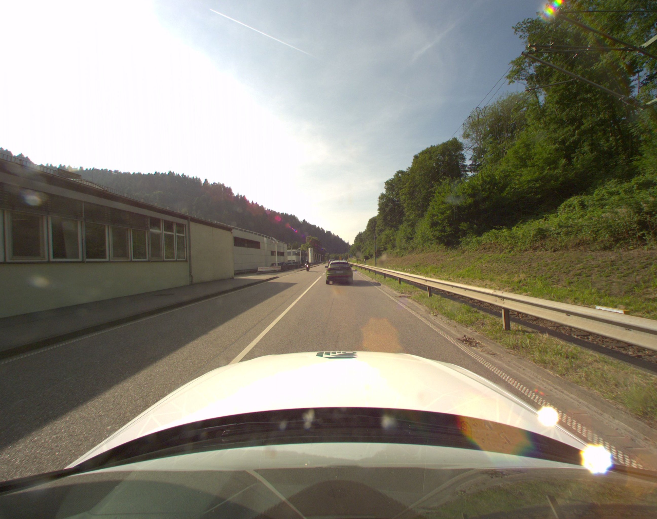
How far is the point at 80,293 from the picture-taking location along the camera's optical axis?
339 inches

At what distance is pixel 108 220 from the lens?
9.68 m

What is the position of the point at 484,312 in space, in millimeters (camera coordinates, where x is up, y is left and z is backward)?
(-1318, -3730, -6068)

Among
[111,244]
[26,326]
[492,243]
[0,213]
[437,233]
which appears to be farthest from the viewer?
[437,233]

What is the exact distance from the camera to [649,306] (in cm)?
835

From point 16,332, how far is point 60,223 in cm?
558

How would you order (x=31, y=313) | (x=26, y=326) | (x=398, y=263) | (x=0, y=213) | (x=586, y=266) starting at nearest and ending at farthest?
(x=26, y=326) → (x=0, y=213) → (x=31, y=313) → (x=586, y=266) → (x=398, y=263)

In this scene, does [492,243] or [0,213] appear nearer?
[0,213]

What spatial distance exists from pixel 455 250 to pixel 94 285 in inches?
1263

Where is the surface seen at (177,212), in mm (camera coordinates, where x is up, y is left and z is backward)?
(2557, 8930, -14071)

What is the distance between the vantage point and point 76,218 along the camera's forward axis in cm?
845

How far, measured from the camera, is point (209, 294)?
36.1ft

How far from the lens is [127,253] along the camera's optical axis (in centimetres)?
1057

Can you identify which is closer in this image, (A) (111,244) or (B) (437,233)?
(A) (111,244)

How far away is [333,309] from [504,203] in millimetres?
27980

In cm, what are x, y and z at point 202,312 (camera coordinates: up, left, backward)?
(-167, 409, -767)

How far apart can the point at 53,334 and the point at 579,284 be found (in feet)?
60.7

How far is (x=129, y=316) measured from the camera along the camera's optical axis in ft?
21.7

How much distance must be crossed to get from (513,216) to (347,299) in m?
26.8

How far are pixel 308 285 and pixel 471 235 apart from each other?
68.4ft

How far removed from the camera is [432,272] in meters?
26.8

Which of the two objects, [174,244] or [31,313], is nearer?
[31,313]

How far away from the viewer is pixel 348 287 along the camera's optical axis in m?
13.7
